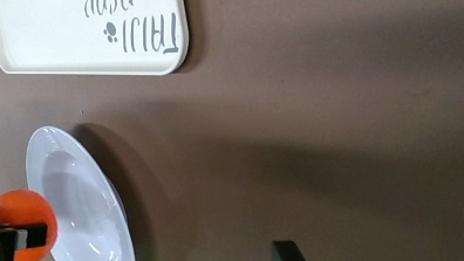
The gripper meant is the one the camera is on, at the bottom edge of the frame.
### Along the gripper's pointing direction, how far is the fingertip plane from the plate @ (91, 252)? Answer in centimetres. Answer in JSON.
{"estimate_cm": 35.5}

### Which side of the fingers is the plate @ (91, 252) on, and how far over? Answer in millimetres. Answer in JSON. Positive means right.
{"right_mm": -78}

